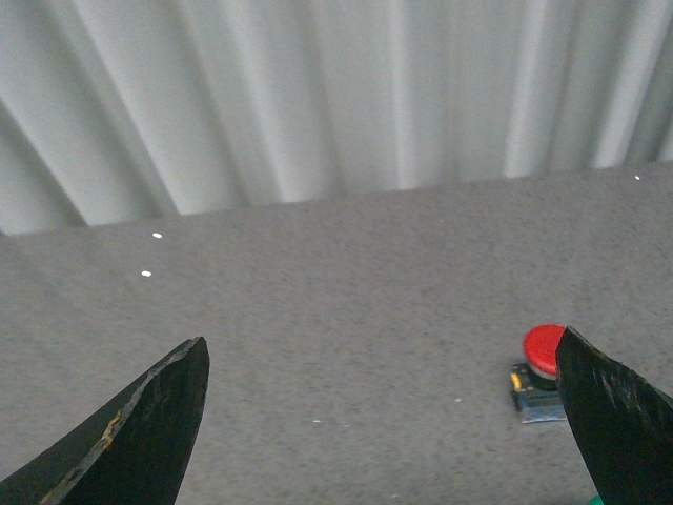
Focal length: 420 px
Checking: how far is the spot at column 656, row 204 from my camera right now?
49.2 centimeters

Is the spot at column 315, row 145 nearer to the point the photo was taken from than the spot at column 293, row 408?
nope

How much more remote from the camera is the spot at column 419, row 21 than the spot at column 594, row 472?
37.5 centimeters

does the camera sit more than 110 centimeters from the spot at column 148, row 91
nope

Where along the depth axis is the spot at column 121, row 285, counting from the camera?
54.4 centimeters

